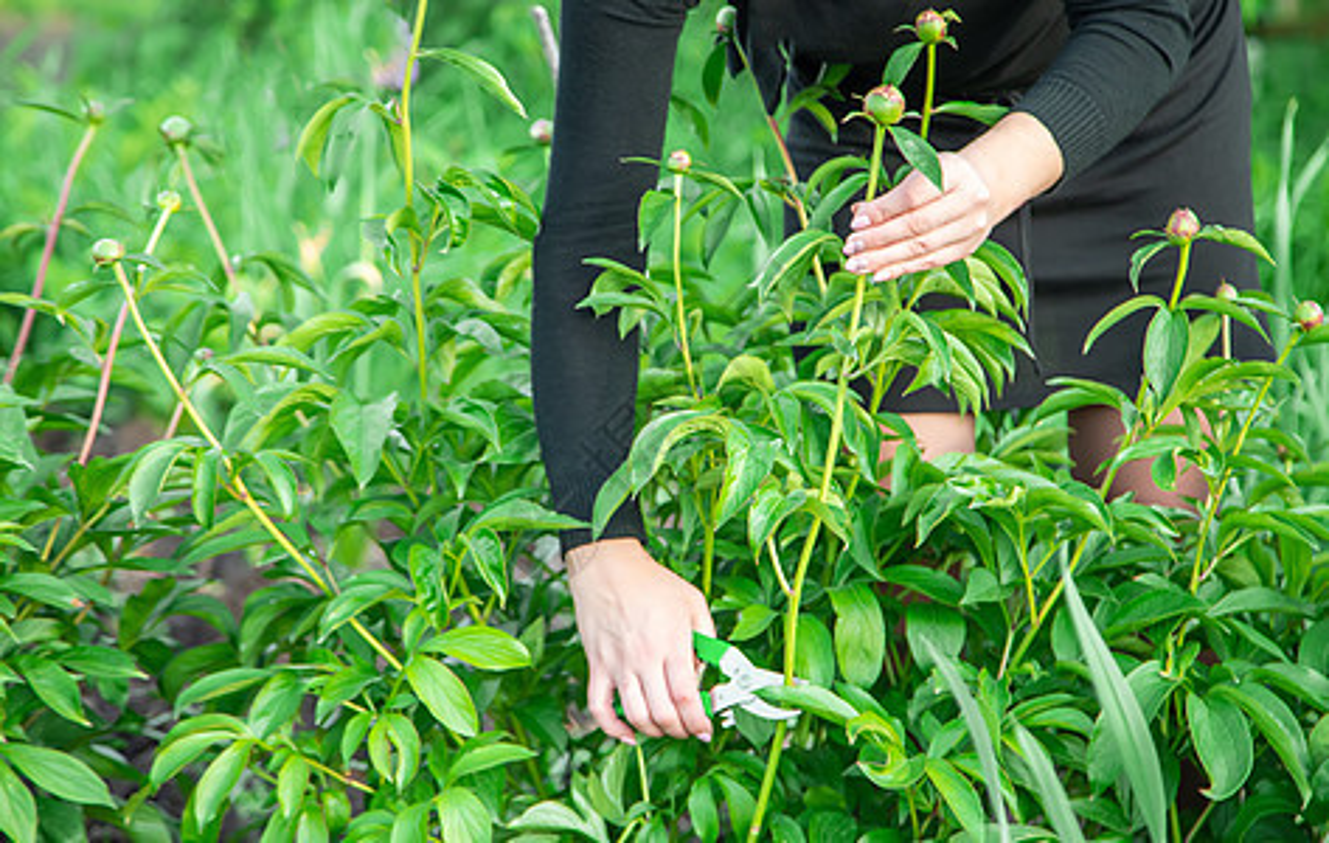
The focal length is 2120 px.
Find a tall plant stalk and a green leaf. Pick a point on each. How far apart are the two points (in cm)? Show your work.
Tall plant stalk: at (231, 473), depth ≈ 143.4 cm
Green leaf: at (1274, 729), depth ≈ 136.4 cm
Gap across the image ≈ 70.3 cm
Depth gap = 143.4 − 136.4 = 7.0 cm
Distance = √(gap across the image² + depth gap²) = √(70.3² + 7.0²) = 70.6 cm
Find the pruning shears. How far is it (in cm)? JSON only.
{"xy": [737, 684], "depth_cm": 140.6}
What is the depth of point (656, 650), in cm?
141.0
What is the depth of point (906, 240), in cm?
134.0
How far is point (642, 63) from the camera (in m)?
1.459
